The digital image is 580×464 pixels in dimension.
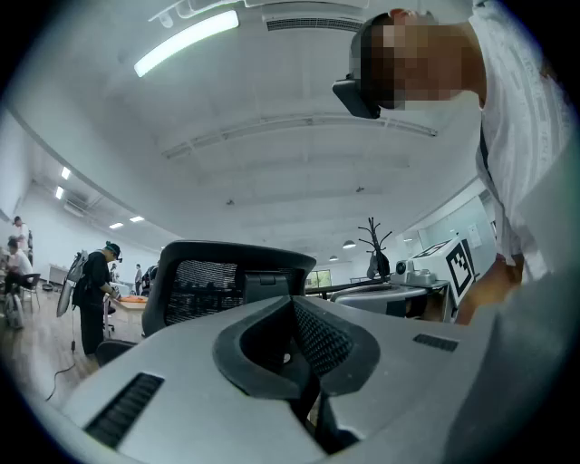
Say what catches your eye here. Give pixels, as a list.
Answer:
- person (91, 290)

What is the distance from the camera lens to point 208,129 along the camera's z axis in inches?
95.46

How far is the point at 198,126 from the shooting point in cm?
229.4

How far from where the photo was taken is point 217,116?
7.240 feet
